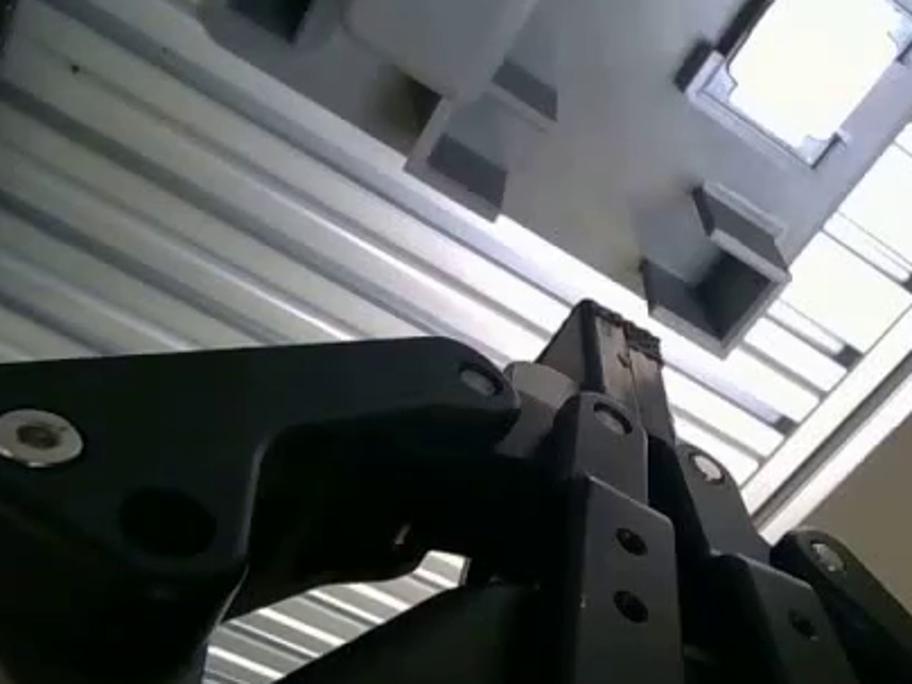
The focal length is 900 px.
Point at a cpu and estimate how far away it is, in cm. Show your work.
Position in the image: (818, 53)
Edge pixels: (764, 16), (866, 93)
Span in the image = √((866 − 764)² + (93 − 16)²) = 128 px
Actual span ≈ 4.2 cm
Depth = focal length × actual span / span in the image = 900 × 4.2 / 128 = 29.5 cm
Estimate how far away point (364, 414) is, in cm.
9.2
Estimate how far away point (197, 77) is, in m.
0.30
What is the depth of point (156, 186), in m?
0.32
